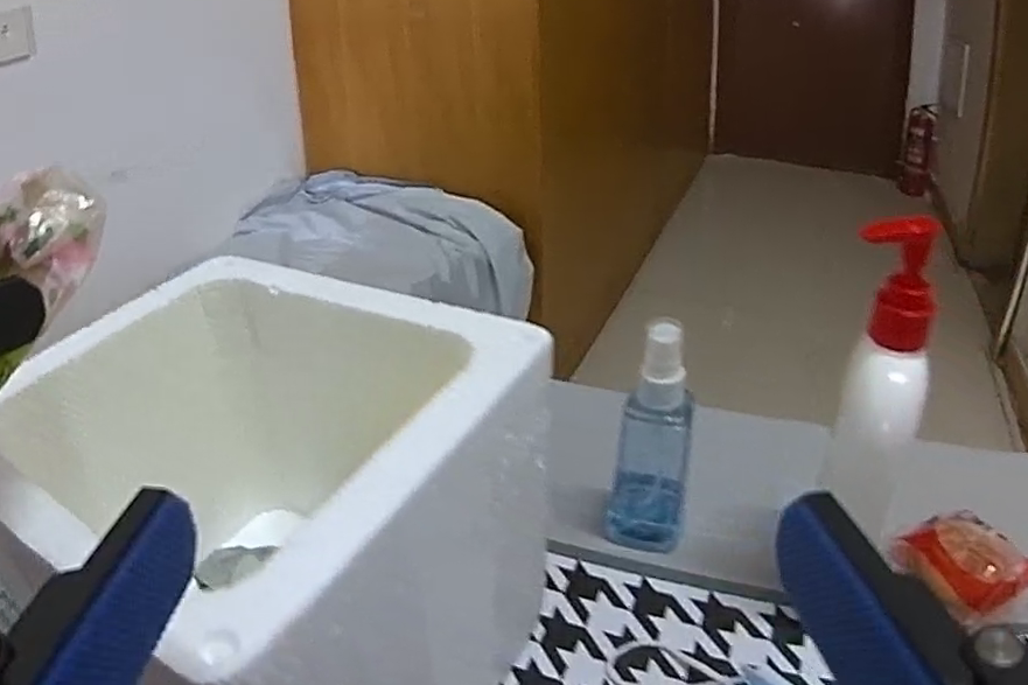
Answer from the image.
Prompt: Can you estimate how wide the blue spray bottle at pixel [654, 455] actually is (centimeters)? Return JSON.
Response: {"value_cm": 3.7}

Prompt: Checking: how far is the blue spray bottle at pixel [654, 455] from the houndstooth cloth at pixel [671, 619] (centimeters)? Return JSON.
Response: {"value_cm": 8.4}

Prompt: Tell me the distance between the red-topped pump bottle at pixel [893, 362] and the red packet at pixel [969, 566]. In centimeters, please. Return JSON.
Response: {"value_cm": 14.7}

